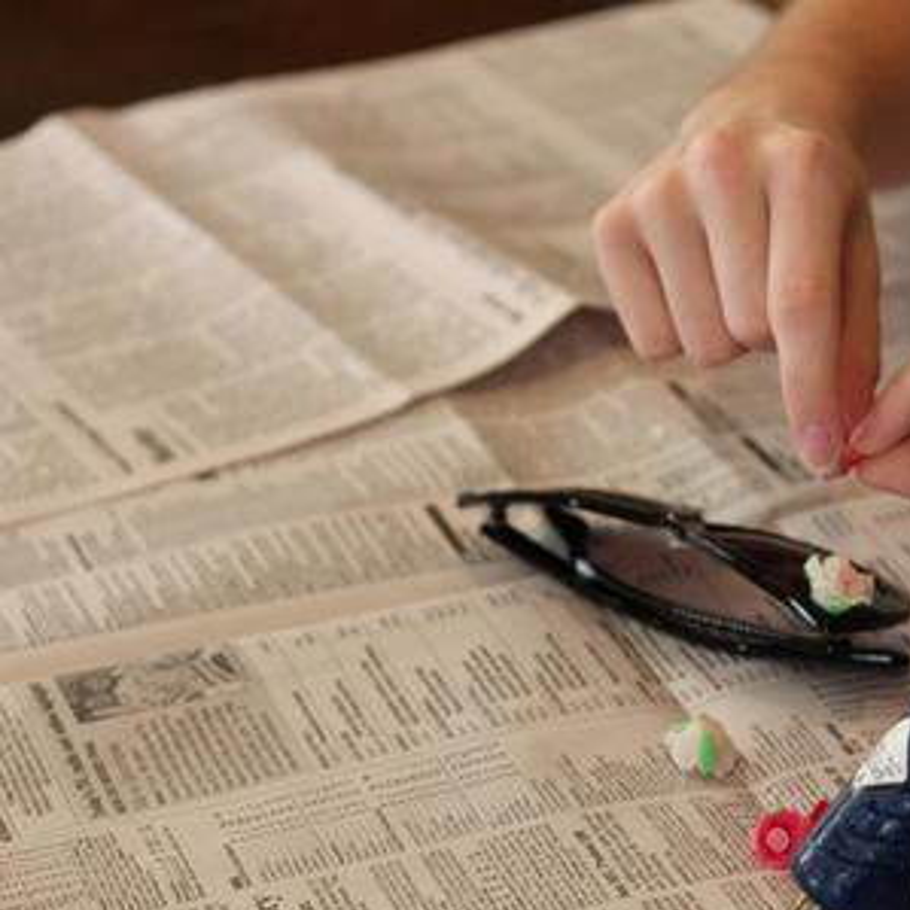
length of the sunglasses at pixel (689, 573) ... 5.1 in
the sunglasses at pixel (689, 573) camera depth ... 38.8 in
